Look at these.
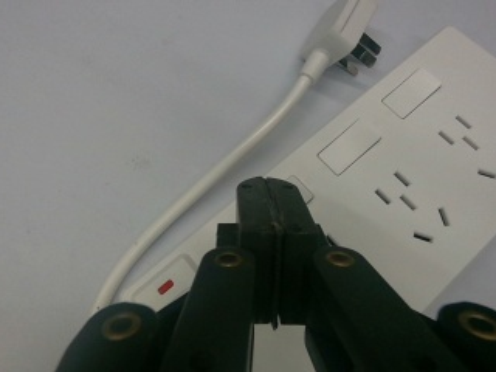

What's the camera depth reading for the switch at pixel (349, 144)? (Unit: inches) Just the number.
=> 6.2
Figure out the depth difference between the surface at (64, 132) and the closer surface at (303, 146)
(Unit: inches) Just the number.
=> 1.2
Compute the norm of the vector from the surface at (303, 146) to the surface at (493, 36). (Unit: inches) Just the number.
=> 5.9
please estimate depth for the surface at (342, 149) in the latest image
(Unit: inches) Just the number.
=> 6.1
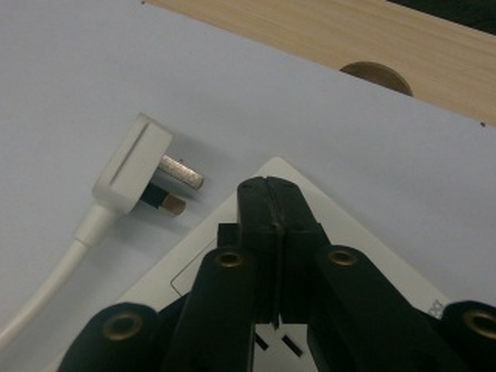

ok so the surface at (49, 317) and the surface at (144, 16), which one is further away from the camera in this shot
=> surface at (144, 16)
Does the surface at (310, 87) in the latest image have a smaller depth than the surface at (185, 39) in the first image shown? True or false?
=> true
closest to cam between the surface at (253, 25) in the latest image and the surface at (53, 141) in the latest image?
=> surface at (53, 141) in the latest image
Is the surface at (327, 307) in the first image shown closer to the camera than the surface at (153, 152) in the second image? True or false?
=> true
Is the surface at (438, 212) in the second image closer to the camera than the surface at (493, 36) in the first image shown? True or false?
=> true
